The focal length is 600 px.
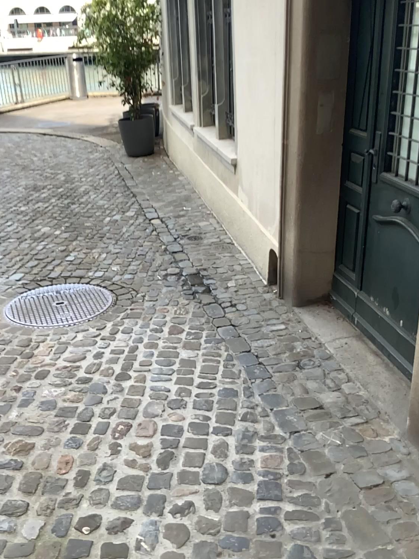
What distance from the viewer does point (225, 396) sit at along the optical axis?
9.34ft

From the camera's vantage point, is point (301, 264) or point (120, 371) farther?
point (301, 264)

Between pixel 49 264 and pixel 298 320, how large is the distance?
81.8 inches

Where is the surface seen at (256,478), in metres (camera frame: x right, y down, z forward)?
(0.18, 0.76, 2.30)

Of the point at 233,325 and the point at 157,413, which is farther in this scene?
the point at 233,325

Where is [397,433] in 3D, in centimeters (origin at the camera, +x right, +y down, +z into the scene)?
(79, 65, 254)

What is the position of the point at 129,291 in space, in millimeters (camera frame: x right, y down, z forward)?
(-549, 86, 4059)

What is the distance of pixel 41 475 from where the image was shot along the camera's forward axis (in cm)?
230

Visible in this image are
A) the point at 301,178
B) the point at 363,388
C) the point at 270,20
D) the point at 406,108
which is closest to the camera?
the point at 406,108

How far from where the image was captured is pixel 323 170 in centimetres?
341

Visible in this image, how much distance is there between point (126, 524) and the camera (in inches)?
81.8

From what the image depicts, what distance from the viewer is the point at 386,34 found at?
2.78 metres

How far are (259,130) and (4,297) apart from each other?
6.91 ft

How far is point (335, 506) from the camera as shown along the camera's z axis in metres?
2.15

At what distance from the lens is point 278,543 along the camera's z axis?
6.54ft

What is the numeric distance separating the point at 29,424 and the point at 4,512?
538 mm

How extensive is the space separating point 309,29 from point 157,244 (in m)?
2.30

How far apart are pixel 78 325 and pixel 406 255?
6.28 feet

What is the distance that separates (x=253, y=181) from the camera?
4371 millimetres

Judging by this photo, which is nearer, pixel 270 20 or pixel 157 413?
pixel 157 413

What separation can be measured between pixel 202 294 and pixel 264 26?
178 cm

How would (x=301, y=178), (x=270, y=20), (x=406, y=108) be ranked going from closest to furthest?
(x=406, y=108), (x=301, y=178), (x=270, y=20)

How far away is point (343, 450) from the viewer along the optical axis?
8.04 feet
